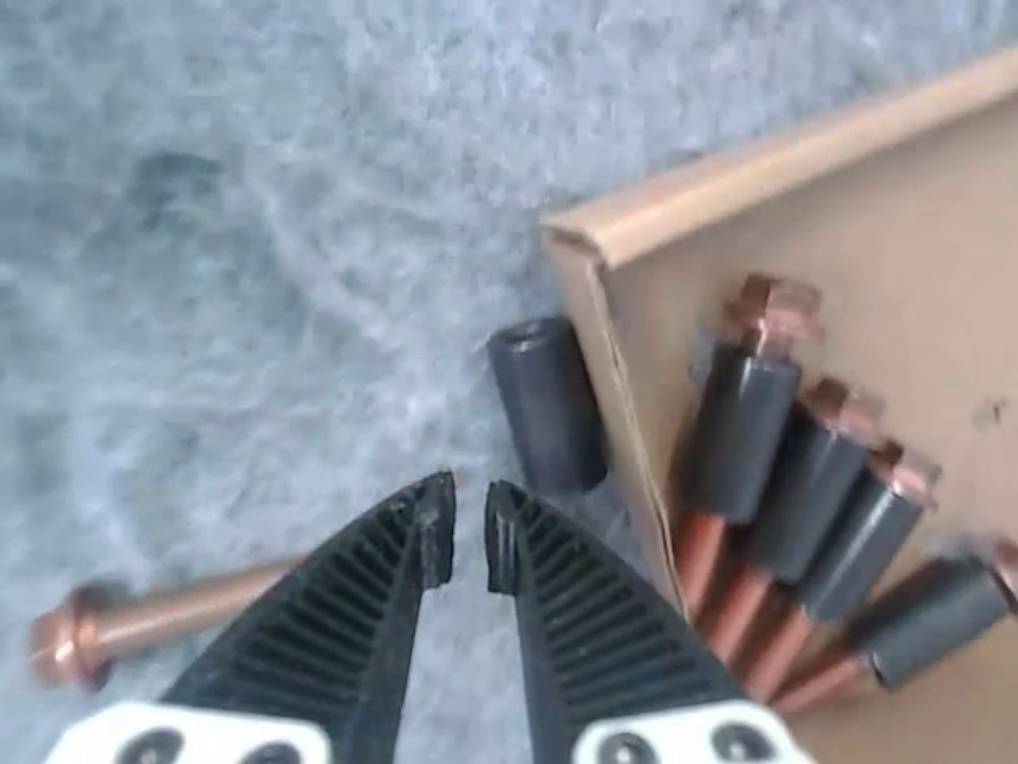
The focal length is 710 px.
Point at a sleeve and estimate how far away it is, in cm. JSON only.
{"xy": [549, 406], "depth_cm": 13.7}
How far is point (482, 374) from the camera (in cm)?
14.4
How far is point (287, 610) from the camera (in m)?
0.089
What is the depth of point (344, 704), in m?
0.077
